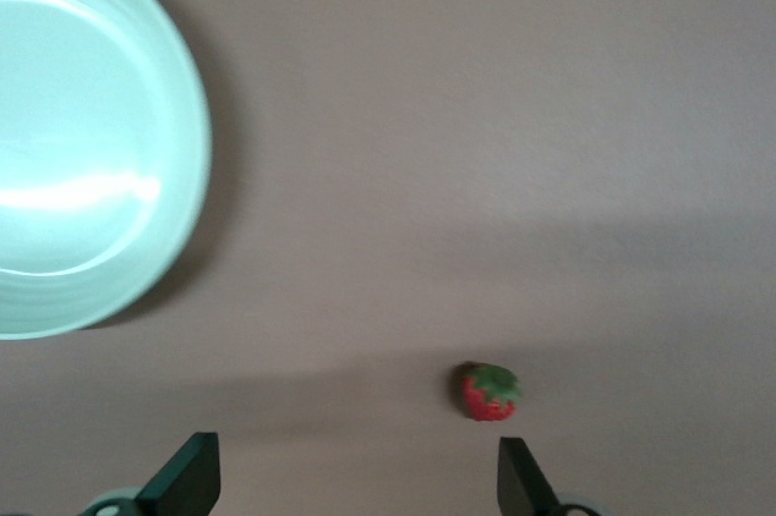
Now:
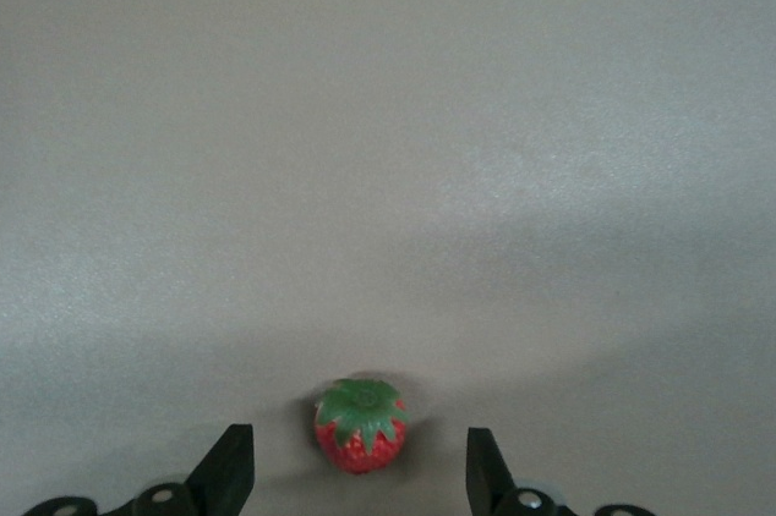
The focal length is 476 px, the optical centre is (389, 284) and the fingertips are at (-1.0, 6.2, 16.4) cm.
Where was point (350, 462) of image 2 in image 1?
[489, 414]
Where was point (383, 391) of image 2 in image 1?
[510, 376]
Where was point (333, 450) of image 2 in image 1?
[477, 406]
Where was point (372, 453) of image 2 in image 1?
[503, 411]
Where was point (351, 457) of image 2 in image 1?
[490, 412]
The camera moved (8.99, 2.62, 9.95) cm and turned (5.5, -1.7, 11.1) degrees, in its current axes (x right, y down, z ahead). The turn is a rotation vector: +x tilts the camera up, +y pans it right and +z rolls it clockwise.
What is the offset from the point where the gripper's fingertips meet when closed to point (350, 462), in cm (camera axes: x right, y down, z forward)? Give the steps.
In image 1: (489, 414)
Lens distortion: small
With the camera's turn undone = (489, 414) rotated by (-5.5, 1.7, -11.1) degrees = (536, 441)
Parallax in x = 536 - 350 = 186 px
Pixels from centre = 536 - 389 = 147 px
Depth = (focal length · move right - pixels from centre · move ahead) / parallax = (476 · 8.99 - 147 · 9.95) / 186 = (4279.24 - 1462.65) / 186 = 2816.59 / 186 = 15.1 cm
Right of the camera = (x - centre x) · depth / focal length = (350 - 389) · 15.1 / 476 = -1.2 cm
Down from the camera = (y - centre y) · depth / focal length = (462 - 284) · 15.1 / 476 = 5.6 cm
From the fingertips = (right, down, depth) - fingertips = (-1.2, 5.6, 15.1) - (-1.0, 6.2, 16.4) = (-0.2, -0.6, -1.3) cm
Between the fingers? yes
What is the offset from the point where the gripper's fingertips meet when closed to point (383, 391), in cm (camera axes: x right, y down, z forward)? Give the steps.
In image 1: (510, 376)
Lens distortion: small
With the camera's turn undone = (510, 376) rotated by (-5.5, 1.7, -11.1) degrees = (548, 398)
Parallax in x = 548 - 383 = 165 px
Pixels from centre = 548 - 389 = 159 px
Depth = (focal length · move right - pixels from centre · move ahead) / parallax = (476 · 8.99 - 159 · 9.95) / 165 = (4279.24 - 1582.05) / 165 = 2697.19 / 165 = 16.3 cm
Right of the camera = (x - centre x) · depth / focal length = (383 - 389) · 16.3 / 476 = -0.2 cm
Down from the camera = (y - centre y) · depth / focal length = (391 - 284) · 16.3 / 476 = 3.7 cm
From the fingertips = (right, down, depth) - fingertips = (-0.2, 3.7, 16.3) - (-1.0, 6.2, 16.4) = (0.8, -2.5, -0.1) cm
Between the fingers? no
